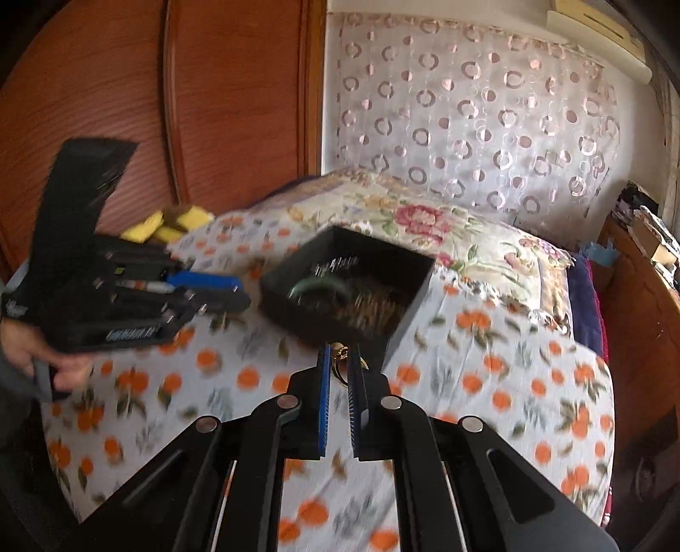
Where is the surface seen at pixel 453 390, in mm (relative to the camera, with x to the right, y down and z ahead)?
(102, 92, 204)

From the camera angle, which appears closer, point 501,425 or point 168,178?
point 501,425

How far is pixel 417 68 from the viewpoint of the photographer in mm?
1370

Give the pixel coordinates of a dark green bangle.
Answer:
(319, 285)

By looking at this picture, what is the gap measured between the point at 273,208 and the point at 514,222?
177.3 centimetres

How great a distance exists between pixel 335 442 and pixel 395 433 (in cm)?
12.6

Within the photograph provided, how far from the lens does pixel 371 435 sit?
7.0 centimetres

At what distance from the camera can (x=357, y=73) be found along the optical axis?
160.4cm

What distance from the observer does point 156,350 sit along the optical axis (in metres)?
0.222

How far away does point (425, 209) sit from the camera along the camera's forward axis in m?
1.148

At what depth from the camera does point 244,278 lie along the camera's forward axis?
315 mm

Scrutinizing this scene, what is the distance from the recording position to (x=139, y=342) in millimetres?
99

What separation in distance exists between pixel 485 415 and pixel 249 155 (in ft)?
3.846

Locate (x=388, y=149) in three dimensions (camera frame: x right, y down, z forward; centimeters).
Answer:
(40.6, -111.4, 190.3)

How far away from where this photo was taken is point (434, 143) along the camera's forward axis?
1.681m

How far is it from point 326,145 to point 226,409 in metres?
2.406

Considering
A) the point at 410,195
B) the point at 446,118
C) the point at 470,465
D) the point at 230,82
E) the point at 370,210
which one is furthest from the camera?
the point at 446,118

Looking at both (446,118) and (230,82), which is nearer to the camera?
(230,82)
